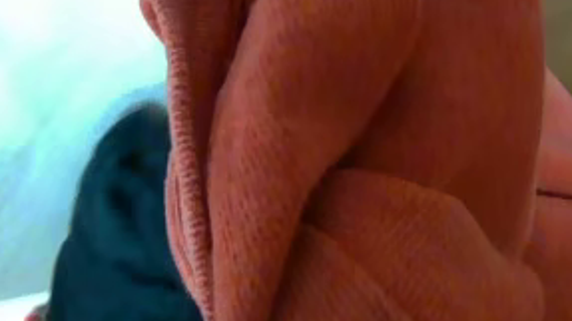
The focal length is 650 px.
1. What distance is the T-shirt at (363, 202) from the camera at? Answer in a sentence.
The distance between the lens and the T-shirt at (363, 202) is 8.1 centimetres.
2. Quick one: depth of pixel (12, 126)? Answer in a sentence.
The estimated depth of pixel (12, 126) from the camera is 41.3 centimetres.
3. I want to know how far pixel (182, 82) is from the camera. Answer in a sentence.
Pixel (182, 82) has a depth from the camera of 8.7 centimetres.
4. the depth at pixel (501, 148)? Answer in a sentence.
The depth of pixel (501, 148) is 9.0 centimetres.
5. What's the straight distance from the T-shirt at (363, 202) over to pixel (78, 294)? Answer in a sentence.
The Euclidean distance from the T-shirt at (363, 202) to pixel (78, 294) measures 46.7 centimetres.
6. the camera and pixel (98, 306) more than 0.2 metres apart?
yes
